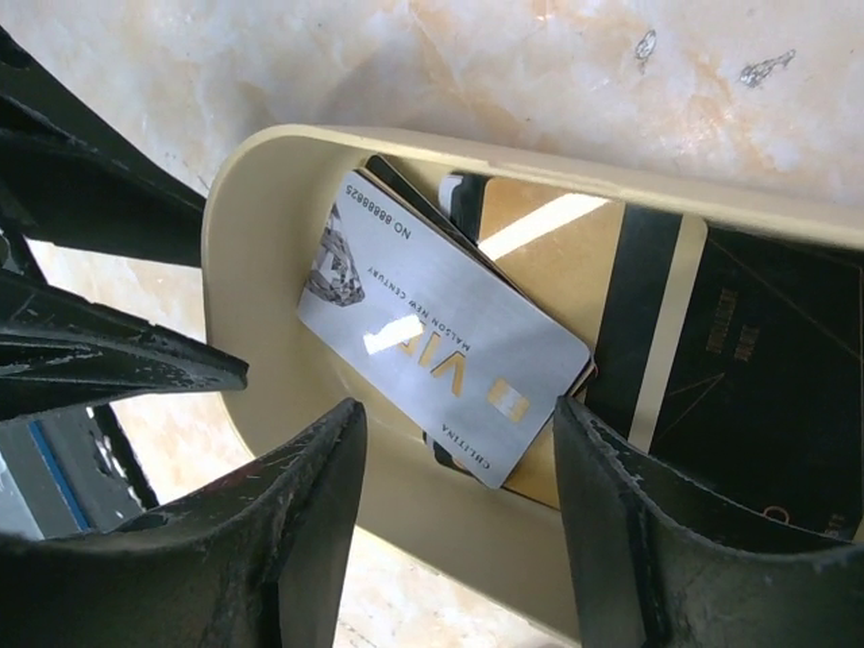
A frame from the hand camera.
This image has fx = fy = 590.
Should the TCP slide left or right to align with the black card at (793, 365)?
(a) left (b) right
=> (b)
